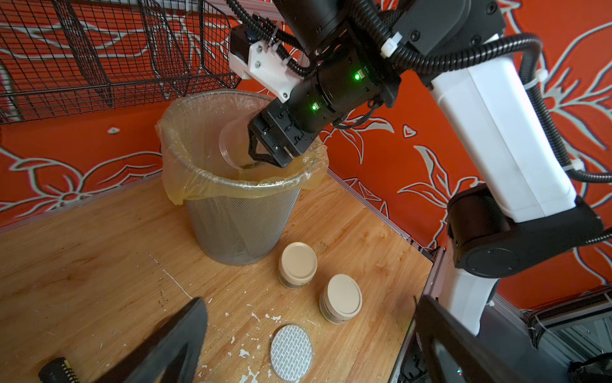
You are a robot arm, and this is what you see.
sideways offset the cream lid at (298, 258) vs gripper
Left: 0.9 in
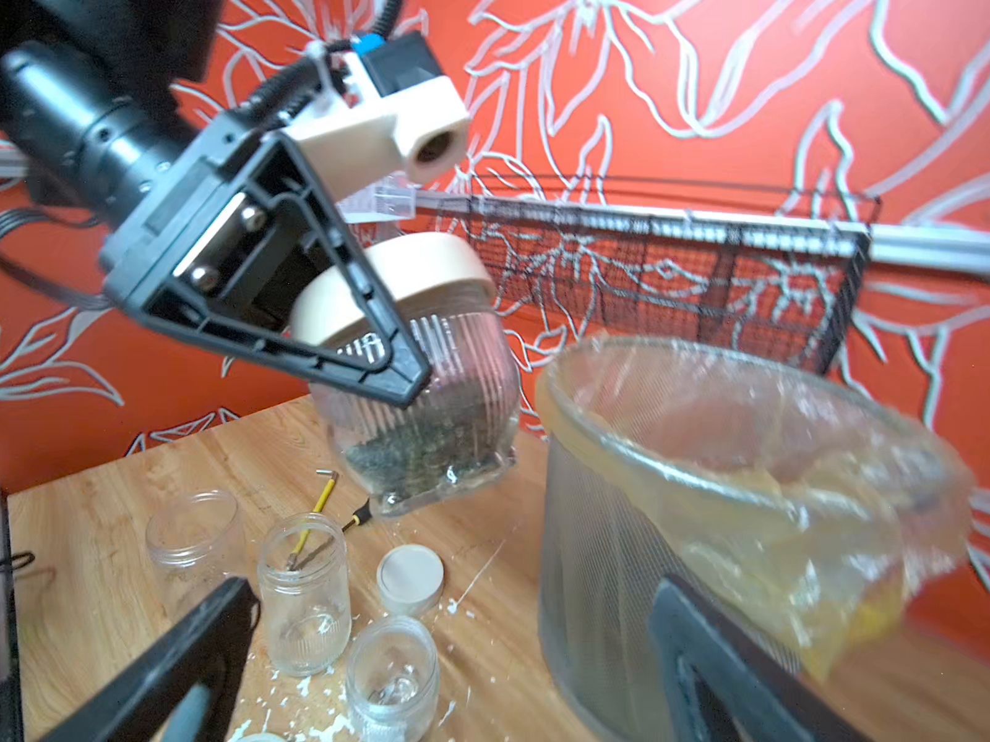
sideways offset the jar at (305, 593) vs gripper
Left: 5.2 in
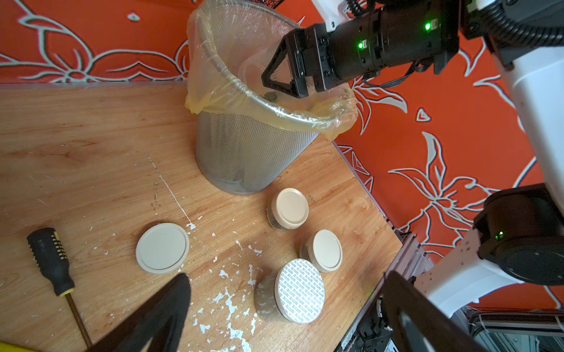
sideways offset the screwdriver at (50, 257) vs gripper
Left: 12.7 in
